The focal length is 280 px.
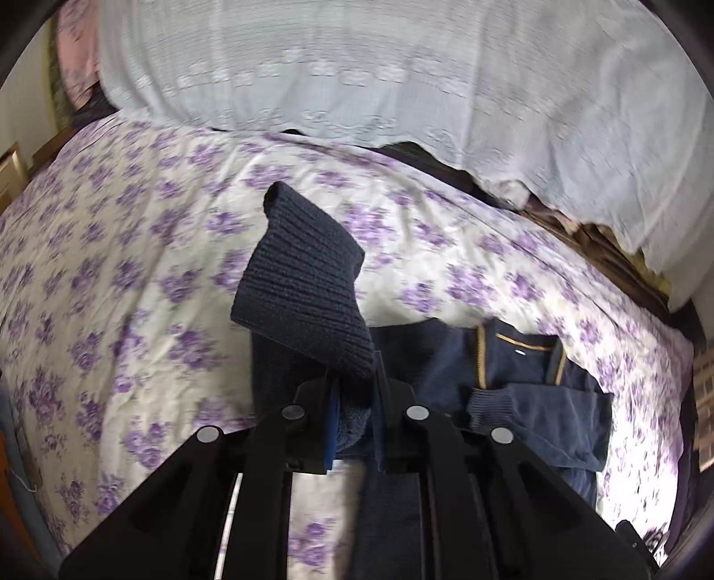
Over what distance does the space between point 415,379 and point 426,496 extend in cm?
20.0

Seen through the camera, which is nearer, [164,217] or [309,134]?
[164,217]

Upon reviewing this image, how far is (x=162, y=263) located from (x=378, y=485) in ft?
1.041

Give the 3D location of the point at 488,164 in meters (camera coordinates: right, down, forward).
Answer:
(0.250, -0.237, 0.424)

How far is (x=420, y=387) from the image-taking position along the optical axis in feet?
0.780

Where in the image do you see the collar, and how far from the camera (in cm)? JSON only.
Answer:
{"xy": [518, 357], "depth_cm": 29.4}

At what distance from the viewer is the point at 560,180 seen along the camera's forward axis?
372mm

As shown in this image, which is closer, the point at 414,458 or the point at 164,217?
the point at 414,458

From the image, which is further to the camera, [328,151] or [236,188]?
[328,151]

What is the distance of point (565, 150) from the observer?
0.329 meters

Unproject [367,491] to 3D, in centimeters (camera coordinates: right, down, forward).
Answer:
(1.1, 16.2, 18.1)

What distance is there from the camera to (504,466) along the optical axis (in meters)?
0.050

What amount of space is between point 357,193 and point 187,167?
0.957ft

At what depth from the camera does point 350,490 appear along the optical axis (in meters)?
0.188

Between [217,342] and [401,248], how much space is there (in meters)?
0.246

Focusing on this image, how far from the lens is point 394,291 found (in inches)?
12.49

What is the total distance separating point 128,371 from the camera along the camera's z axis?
186 millimetres

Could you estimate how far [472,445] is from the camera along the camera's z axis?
64 millimetres
